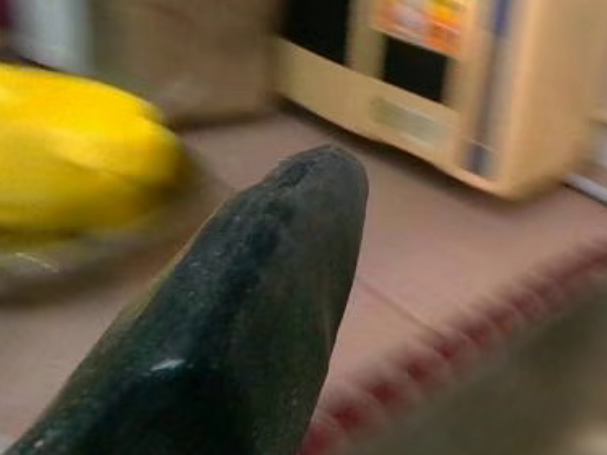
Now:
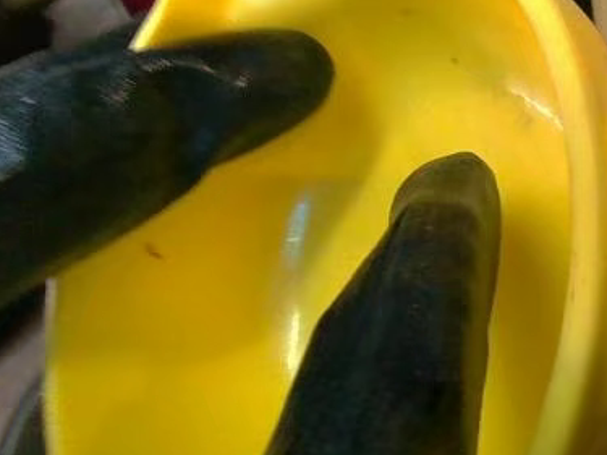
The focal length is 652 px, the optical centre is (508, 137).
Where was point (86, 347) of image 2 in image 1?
out of view
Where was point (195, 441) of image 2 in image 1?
out of view
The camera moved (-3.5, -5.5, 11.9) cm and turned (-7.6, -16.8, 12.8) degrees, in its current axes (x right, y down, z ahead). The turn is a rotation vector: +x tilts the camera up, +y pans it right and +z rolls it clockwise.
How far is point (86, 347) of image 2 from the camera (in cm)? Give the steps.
Same point in image 1: out of view, so can't triangulate
Depth: about 13.6 cm
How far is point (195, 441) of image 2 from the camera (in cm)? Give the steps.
Same point in image 1: out of view, so can't triangulate
Depth: about 14.2 cm
